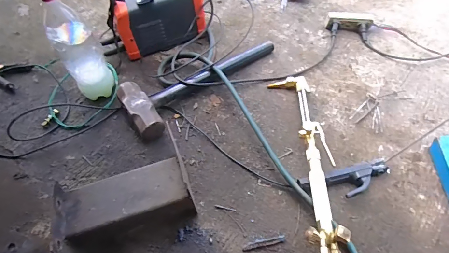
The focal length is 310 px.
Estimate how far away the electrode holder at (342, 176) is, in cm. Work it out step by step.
Edge pixels: (302, 188), (389, 169)
Physical span ≈ 18.6 cm
Span in pixels = sqrt((389 - 302)^2 + (188 - 169)^2) = 89 px
Depth = focal length * physical span / span in pixels = 310 * 18.6 / 89 = 64.8 cm
